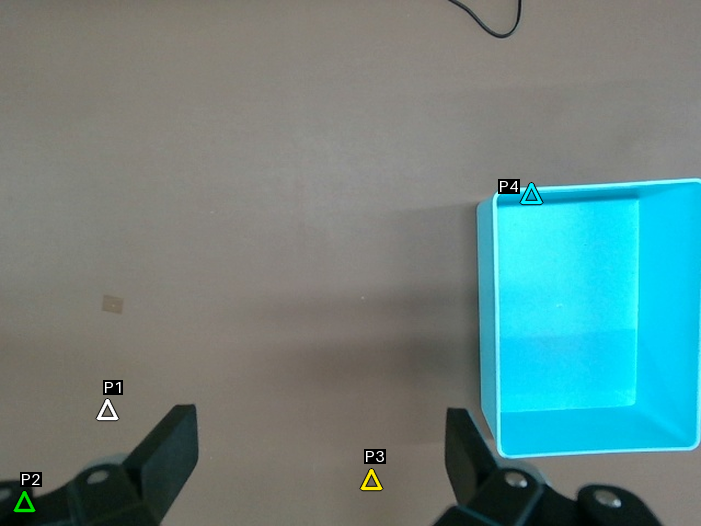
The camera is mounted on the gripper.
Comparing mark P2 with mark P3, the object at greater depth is mark P3.
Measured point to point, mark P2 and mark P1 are 59.9 cm apart.
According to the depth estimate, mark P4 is 49.6 cm from the camera.
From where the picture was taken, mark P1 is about 60.8 cm away.
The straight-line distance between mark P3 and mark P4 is 45.1 cm.
